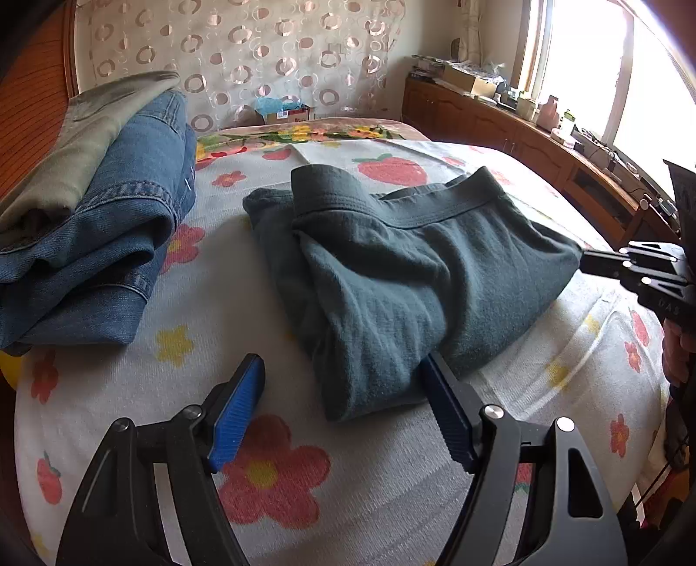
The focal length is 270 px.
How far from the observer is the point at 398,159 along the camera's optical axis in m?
0.305

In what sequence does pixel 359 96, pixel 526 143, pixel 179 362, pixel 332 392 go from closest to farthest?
pixel 332 392, pixel 179 362, pixel 526 143, pixel 359 96

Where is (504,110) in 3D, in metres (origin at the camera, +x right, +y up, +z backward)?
(1.044, 1.160, -1.172)

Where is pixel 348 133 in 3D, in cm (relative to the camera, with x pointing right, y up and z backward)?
(4.0, 79.8, -117.0)

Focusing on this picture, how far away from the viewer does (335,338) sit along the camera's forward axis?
109mm

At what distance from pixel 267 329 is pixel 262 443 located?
0.062 meters

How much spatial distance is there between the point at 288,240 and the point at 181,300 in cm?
8.3

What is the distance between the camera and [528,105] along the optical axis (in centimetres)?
111.0

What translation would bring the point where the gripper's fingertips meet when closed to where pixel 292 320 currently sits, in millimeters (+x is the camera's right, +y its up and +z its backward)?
(-25, 21, -9)

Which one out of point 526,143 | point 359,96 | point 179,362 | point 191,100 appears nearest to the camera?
point 179,362

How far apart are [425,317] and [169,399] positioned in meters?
0.141

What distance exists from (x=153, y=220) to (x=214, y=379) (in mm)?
88

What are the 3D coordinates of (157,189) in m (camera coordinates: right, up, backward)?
(-0.092, 0.053, -0.105)

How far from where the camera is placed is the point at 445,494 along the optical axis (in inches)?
3.62

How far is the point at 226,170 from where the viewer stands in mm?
272

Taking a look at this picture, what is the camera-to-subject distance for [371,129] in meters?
1.239

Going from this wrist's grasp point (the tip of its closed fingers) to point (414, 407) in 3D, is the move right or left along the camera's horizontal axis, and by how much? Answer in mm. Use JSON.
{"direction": "right", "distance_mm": 37}

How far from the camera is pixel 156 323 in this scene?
14.3cm

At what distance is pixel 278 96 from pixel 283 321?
2109 mm

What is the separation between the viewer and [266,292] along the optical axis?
0.534ft

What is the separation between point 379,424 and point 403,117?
247.9 cm

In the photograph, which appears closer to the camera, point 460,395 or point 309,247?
point 460,395

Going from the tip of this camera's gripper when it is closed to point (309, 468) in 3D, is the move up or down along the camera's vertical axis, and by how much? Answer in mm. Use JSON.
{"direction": "down", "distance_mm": 43}

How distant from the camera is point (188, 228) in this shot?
0.201 metres

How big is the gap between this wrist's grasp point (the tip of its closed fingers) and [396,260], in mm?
60

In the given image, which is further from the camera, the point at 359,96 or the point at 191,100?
the point at 359,96
